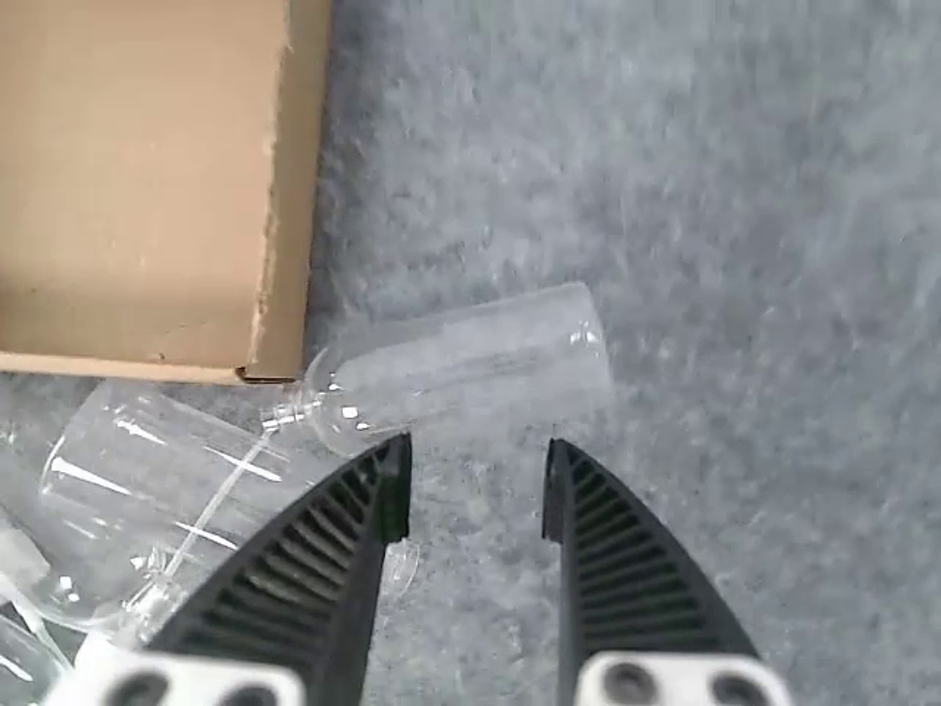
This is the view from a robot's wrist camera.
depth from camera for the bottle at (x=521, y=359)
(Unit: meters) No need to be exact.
0.24 meters
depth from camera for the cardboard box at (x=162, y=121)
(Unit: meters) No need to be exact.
0.26 meters
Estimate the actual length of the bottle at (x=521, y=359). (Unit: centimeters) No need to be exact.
13 centimeters
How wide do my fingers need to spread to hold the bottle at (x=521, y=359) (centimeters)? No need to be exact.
4 centimeters
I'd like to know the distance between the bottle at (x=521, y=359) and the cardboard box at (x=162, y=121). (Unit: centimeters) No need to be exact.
17 centimeters
